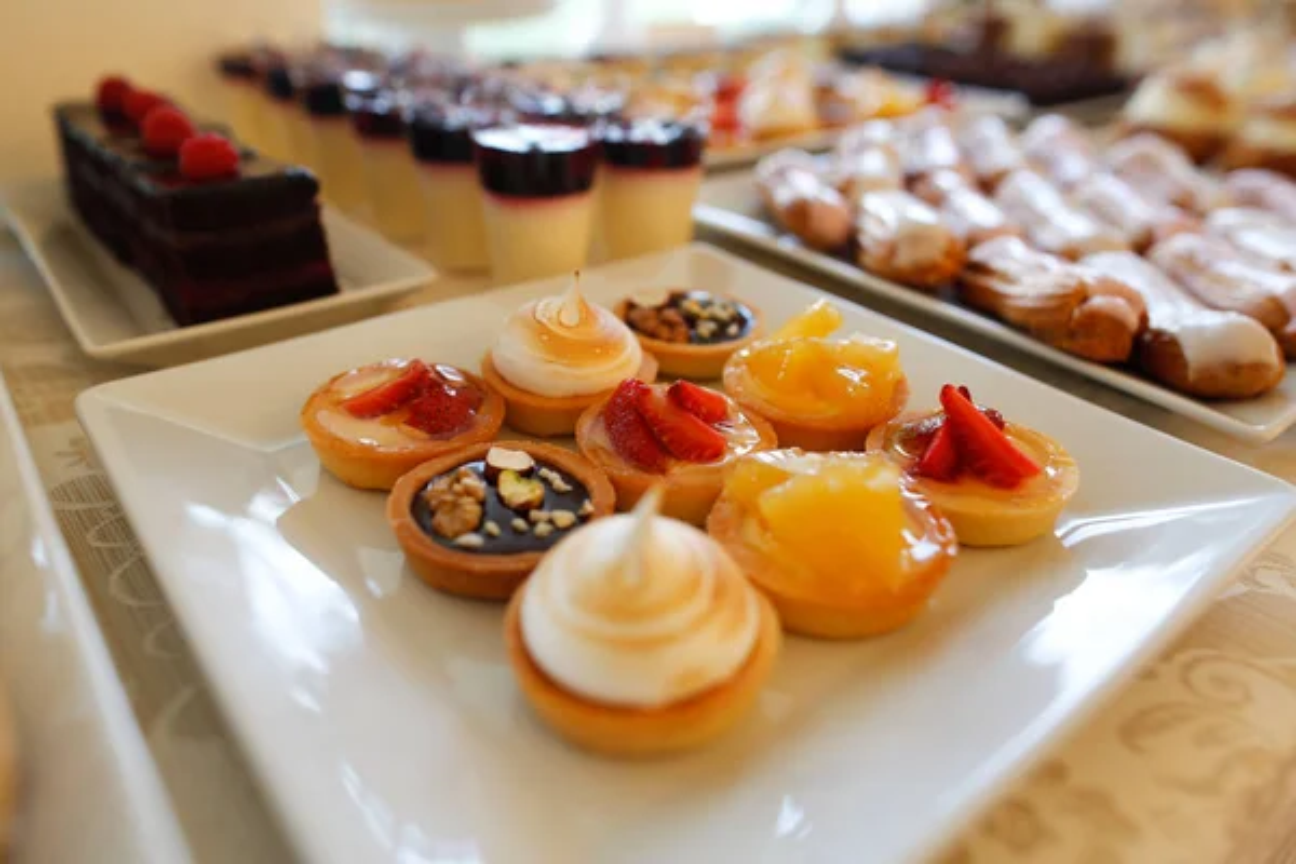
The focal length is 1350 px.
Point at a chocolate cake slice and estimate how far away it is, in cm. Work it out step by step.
Pixel: (197, 221)
Opposite edges: (63, 156), (335, 288)
Size in pixels = √((335 - 63)² + (288 - 156)²) = 302 px
Physical size ≈ 10.1 cm
Distance from the camera = focal length × physical size / size in pixels = 1350 × 10.1 / 302 = 45.1 cm
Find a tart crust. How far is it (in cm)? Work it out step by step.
Pixel: (642, 722)
Opposite edges: (528, 700), (759, 694)
Size in pixels = √((759 - 528)² + (700 - 694)²) = 231 px
Physical size ≈ 4.7 cm
Distance from the camera = focal length × physical size / size in pixels = 1350 × 4.7 / 231 = 27.5 cm
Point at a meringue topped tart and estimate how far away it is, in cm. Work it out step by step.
Pixel: (640, 636)
Opposite edges: (506, 625), (778, 646)
Size in pixels = √((778 - 506)² + (646 - 625)²) = 273 px
Physical size ≈ 5.6 cm
Distance from the camera = focal length × physical size / size in pixels = 1350 × 5.6 / 273 = 27.7 cm
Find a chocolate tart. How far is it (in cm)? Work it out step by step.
Pixel: (504, 543)
Opposite edges: (402, 547), (608, 482)
Size in pixels = √((608 - 402)² + (547 - 482)²) = 216 px
Physical size ≈ 5.1 cm
Distance from the camera = focal length × physical size / size in pixels = 1350 × 5.1 / 216 = 31.9 cm
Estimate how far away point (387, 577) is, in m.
0.325
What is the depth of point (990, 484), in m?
0.341
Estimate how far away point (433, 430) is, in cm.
36.5
